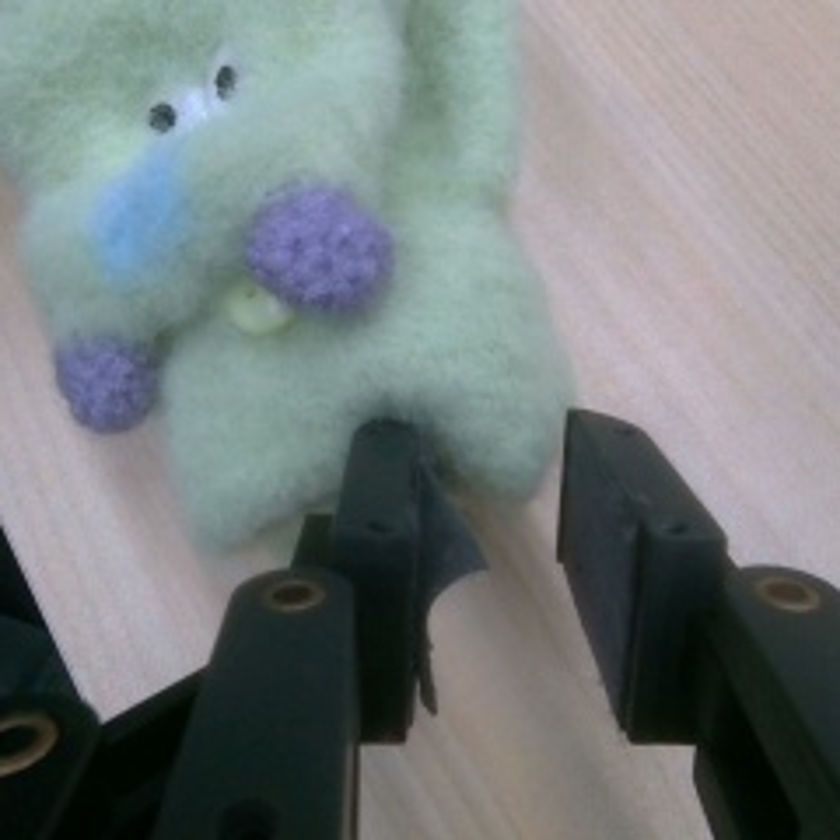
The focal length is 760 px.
Q1. Measuring in pixels up from the bottom edge of the photo, is the toy at a greater height than the pale button at <260, 316>? Format: JSON
A1. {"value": "yes"}

Q2. Suppose two grippers wait at opposite side edges of the image. Which one, left or right, has the shorter reach to the toy? Format: JSON
A2. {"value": "left"}

Q3. Discarding the one that sits higher in the picture, which of the toy or the pale button at <260, 316> is kept? Format: JSON
A3. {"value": "the pale button"}

